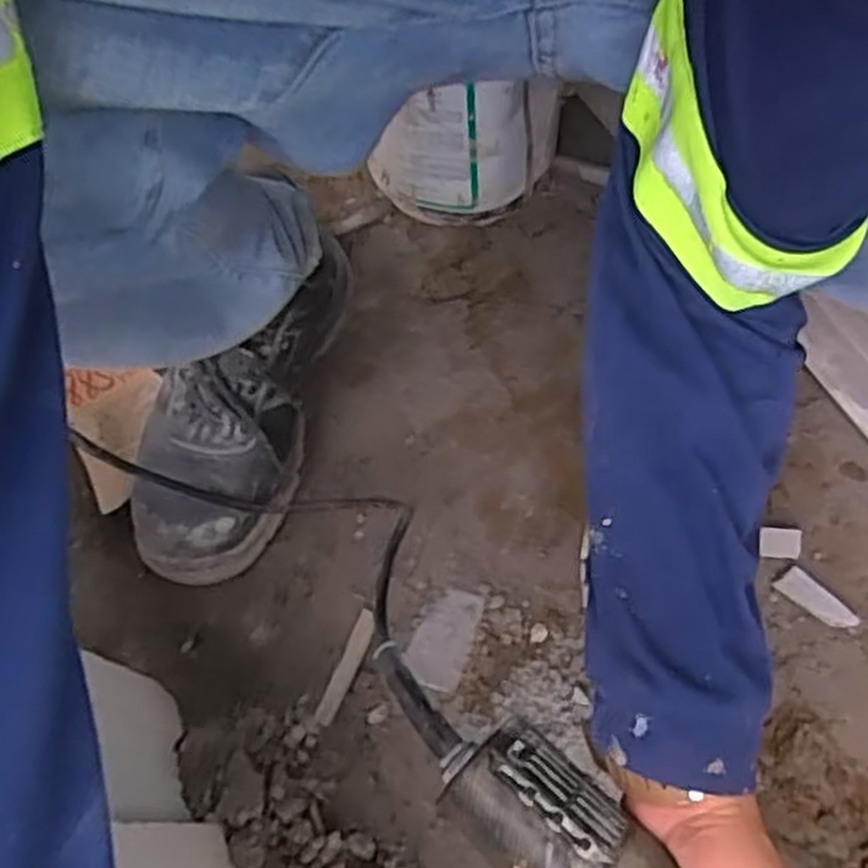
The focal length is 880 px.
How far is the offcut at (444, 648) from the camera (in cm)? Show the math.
Edges: (465, 591), (424, 688)
Actual size ≈ 7.2 cm
Apparent size = √((465 - 424)² + (688 - 591)²) = 105 px
Distance = focal length × actual size / apparent size = 880 × 7.2 / 105 = 60.3 cm
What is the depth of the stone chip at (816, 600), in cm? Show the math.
Edges: (784, 573), (856, 627)
Actual size ≈ 6.3 cm
Apparent size = √((856 - 784)² + (627 - 573)²) = 90 px
Distance = focal length × actual size / apparent size = 880 × 6.3 / 90 = 61.6 cm
